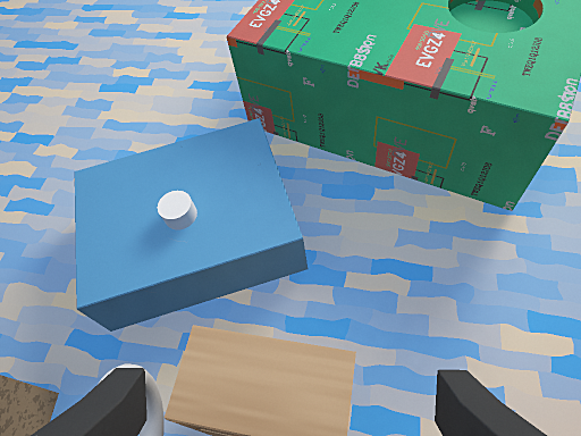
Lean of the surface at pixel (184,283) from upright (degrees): 0°
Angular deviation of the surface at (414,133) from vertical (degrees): 0°
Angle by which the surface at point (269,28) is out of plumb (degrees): 90°
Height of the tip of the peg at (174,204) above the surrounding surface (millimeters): 10 mm
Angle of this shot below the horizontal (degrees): 58°
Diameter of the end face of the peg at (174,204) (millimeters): 17 mm
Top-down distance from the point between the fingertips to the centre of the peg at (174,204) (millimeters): 112 mm
